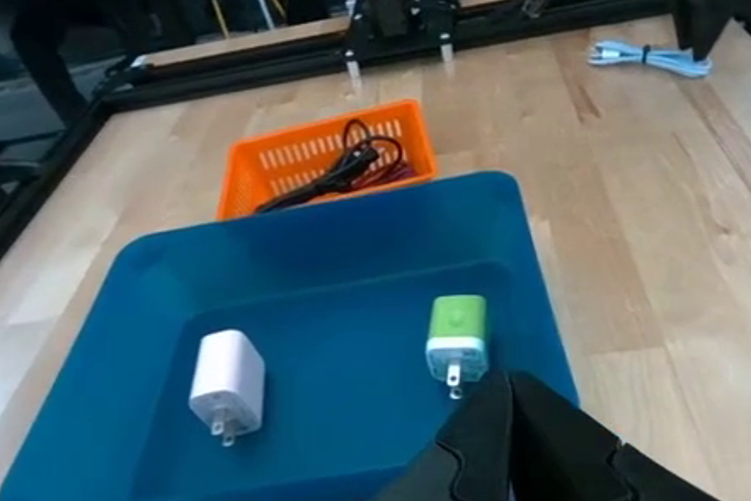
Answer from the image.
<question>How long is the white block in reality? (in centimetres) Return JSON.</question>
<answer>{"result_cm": 6.4}</answer>
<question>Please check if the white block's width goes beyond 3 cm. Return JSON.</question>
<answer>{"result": true}</answer>
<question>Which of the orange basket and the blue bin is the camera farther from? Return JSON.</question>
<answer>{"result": "orange basket"}</answer>
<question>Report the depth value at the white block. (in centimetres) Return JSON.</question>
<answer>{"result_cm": 29.1}</answer>
